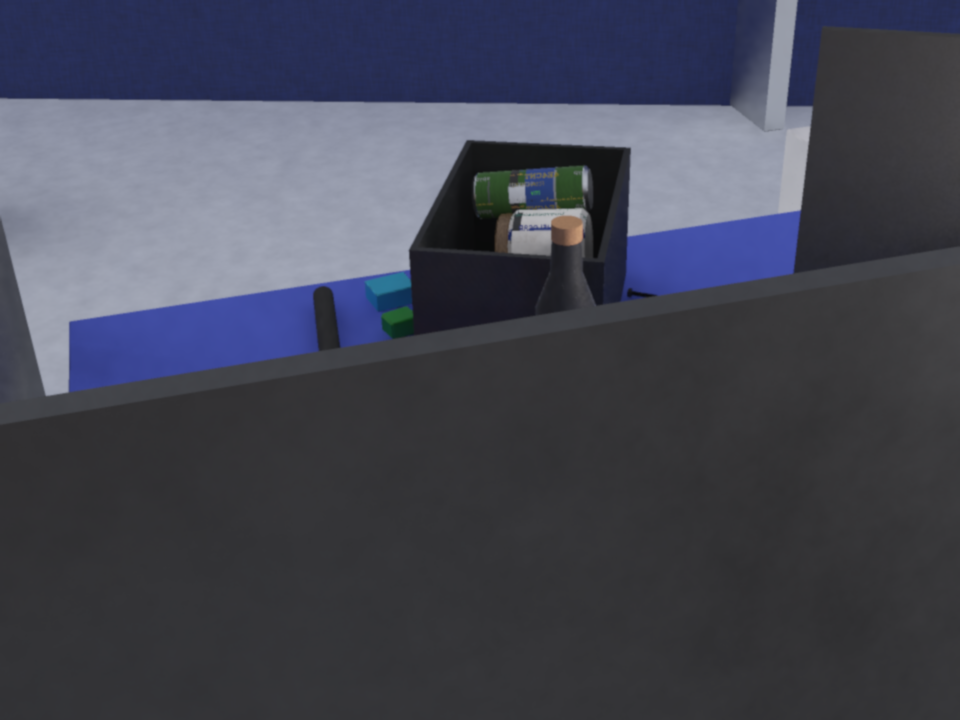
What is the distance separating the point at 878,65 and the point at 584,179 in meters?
0.418

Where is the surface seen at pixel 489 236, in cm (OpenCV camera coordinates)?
(1.2, -15.6, 158.1)

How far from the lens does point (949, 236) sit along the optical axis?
1.111 m

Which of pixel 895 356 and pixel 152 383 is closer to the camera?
pixel 152 383

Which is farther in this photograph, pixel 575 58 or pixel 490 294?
pixel 575 58

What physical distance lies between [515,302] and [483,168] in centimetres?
30.6

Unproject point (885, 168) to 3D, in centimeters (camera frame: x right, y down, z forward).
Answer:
(35.6, -16.8, 109.6)

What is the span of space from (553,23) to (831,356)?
3552 mm

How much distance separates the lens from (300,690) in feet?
2.479

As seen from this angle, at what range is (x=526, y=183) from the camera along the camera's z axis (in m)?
1.420

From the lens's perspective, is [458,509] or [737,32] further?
[737,32]

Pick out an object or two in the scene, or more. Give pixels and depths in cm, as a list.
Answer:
- plug (398, 322): 144.7 cm

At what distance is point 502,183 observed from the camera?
4.683ft

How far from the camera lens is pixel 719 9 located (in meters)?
4.031

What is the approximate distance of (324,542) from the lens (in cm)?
70.3

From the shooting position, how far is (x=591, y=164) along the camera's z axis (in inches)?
59.20

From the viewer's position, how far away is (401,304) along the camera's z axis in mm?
1521

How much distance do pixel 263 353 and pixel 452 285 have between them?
277mm
